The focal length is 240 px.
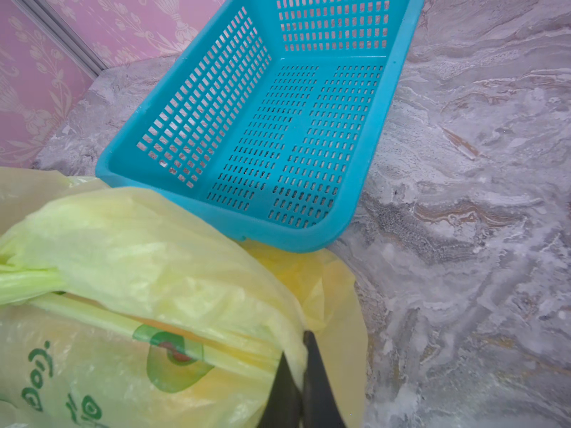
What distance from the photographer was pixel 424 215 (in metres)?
0.227

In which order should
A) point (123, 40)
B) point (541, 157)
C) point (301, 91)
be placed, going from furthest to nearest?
point (123, 40)
point (301, 91)
point (541, 157)

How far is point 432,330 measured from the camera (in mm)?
187

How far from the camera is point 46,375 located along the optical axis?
4.60 inches

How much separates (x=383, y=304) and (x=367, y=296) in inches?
0.56

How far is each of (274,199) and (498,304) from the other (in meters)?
0.226

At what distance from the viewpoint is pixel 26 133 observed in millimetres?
588

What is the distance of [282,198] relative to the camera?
0.940 ft

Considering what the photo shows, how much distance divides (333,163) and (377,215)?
3.19 inches

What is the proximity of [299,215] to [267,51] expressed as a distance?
0.933ft

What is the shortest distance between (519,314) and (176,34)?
751 mm

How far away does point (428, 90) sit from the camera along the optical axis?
289mm

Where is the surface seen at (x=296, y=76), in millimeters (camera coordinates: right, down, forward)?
(19, -207, 380)

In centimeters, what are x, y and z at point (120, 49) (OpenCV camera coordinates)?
(-42.8, -40.3, 64.3)

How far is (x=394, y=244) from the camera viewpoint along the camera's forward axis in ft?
0.737

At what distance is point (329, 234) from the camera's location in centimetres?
13.8

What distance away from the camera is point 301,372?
0.073 m

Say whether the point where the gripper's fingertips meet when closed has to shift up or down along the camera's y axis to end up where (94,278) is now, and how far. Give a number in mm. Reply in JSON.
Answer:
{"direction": "up", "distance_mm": 25}

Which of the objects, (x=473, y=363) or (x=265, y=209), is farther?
(x=265, y=209)

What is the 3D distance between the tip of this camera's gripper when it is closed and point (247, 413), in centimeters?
3.3

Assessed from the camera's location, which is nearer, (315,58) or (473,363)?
(473,363)

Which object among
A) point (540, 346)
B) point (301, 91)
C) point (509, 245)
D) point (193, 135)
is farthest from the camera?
point (301, 91)

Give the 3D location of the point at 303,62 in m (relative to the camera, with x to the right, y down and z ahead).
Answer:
(0.031, -0.234, 0.390)

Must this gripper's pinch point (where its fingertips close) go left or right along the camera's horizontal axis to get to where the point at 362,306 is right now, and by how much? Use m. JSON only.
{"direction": "right", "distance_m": 0.064}

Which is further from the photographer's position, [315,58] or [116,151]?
[315,58]

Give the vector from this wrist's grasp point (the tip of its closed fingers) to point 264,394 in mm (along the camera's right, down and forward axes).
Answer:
(-13, 20, 3)

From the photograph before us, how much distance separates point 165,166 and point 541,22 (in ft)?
1.633
